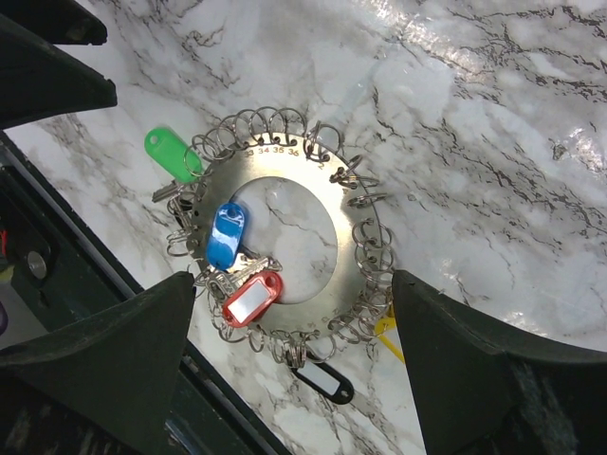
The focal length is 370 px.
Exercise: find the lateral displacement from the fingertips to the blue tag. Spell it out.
Four centimetres left

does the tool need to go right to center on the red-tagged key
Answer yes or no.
No

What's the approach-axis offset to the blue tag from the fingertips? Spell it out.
Nine centimetres

